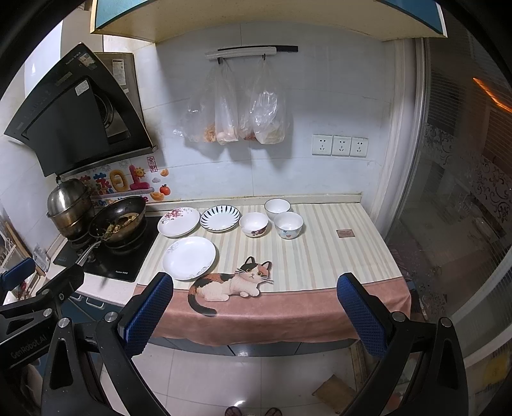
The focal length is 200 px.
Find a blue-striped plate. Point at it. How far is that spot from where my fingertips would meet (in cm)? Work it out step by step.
Where the fingertips would meet: at (258, 271), depth: about 12.9 cm
Blue-striped plate: at (220, 218), depth: about 89.6 cm
Forward = object depth - fingertip depth = 89.6 - 12.9 = 76.7 cm
Right of the fingertips: about -16.6 cm
Down from the fingertips: about -2.8 cm
Straight-line distance = sqrt(forward^2 + right^2 + down^2) = sqrt(76.7^2 + (-16.6)^2 + (-2.8)^2) = 78.5 cm
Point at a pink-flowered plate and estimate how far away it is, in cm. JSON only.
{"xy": [178, 221], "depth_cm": 89.6}
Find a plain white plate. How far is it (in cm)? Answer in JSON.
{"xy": [189, 258], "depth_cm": 71.5}
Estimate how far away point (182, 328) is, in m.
0.573
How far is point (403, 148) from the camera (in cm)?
60.3
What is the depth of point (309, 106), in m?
0.671
